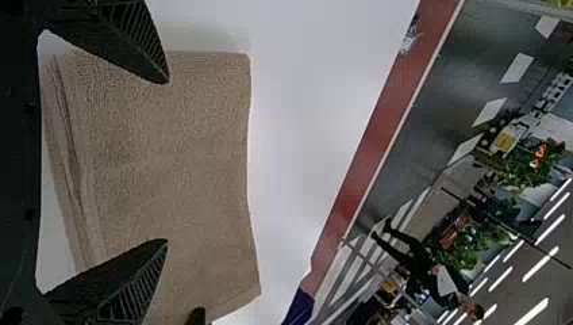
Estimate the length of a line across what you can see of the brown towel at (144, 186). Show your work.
Physical span ~ 19.4 cm
Edges: (58, 191), (247, 181)
Span in the image = sqrt((247 - 58)**2 + (191 - 181)**2) = 189 px
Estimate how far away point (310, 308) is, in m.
2.264
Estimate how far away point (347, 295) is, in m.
5.952
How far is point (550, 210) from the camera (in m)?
7.671
